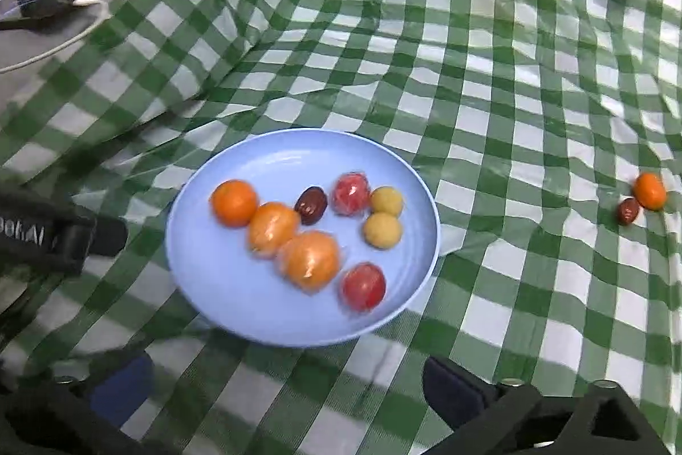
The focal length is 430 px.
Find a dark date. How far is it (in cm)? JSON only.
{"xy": [312, 204], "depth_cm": 31.9}
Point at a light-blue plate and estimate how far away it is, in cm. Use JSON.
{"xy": [236, 291], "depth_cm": 29.8}
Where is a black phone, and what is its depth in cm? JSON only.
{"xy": [30, 7], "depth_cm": 29.7}
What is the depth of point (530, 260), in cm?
29.1
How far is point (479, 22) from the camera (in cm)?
46.1
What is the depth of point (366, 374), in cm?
26.0
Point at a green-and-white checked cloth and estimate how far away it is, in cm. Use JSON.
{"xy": [543, 39], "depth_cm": 42.8}
